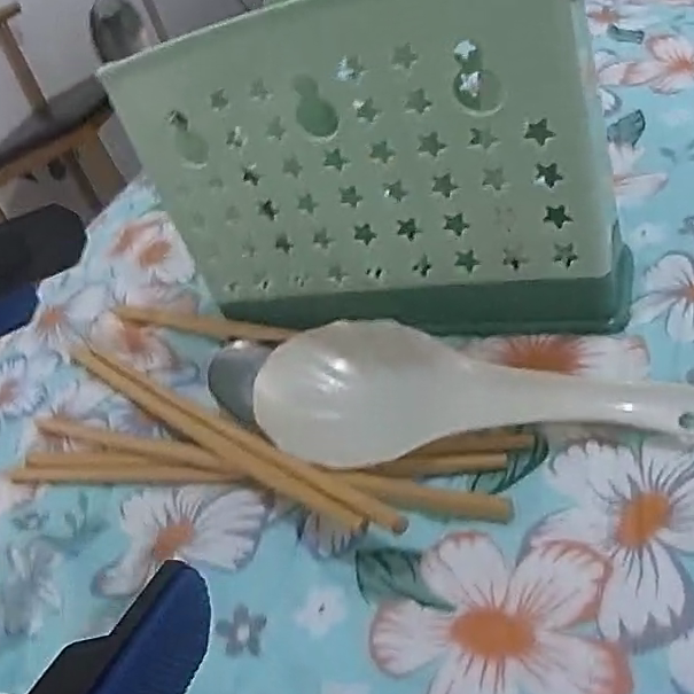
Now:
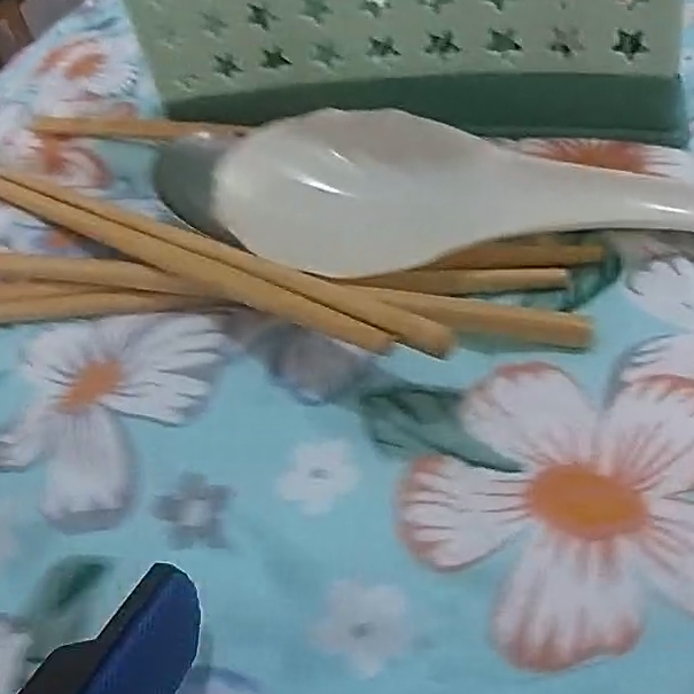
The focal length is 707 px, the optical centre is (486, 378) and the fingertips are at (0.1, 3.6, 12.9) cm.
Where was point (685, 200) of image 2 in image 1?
[598, 394]
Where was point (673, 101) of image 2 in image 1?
[610, 292]
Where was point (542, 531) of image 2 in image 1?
[458, 652]
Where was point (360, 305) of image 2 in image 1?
[346, 494]
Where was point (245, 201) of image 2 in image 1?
[273, 404]
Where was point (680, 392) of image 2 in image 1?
[572, 553]
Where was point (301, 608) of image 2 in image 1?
out of view
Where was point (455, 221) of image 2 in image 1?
[425, 422]
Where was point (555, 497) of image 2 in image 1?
[470, 629]
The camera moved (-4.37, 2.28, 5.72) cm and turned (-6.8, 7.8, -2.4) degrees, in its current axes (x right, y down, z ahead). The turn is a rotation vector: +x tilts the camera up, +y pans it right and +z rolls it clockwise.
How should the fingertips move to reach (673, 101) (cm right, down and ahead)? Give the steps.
Same point in image 1: (610, 292)
Lens distortion: too large to triangulate
Depth by eye: about 19.0 cm
Right of the camera: about 5.5 cm
Down from the camera: about -8.1 cm
From the fingertips = (right, down, depth) - fingertips = (5.5, -8.1, 19.0) - (0.1, 3.6, 12.9) = (5.4, -11.7, 6.1) cm
Would closing now pinch that exact spot? no
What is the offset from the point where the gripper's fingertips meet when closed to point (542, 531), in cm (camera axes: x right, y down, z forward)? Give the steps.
Same point in image 1: (458, 652)
Lens distortion: significant, but it mostly cancels in the depth
With the camera's turn undone = (458, 652) rotated by (6.8, -7.8, 2.4) degrees = (354, 559)
Shift in x = 354 - 542 = -188 px
Pixels from centre = 354 - 486 = -132 px
Depth = (focal length * move right - pixels from centre * move ahead) / shift = (707 * (-4.37) - (-132) * 5.72) / (-188) = (-3089.59 - (-755.04)) / (-188) = -2334.55 / (-188) = 12.4 cm
Right of the camera = (x - centre x) * depth / focal length = (542 - 486) * 12.4 / 707 = 1.0 cm
Down from the camera = (y - centre y) * depth / focal length = (531 - 378) * 12.4 / 707 = 2.7 cm
From the fingertips = (right, down, depth) - fingertips = (1.0, 2.7, 12.4) - (0.1, 3.6, 12.9) = (0.9, -0.9, -0.5) cm
Would closing now pinch that exact spot? maybe
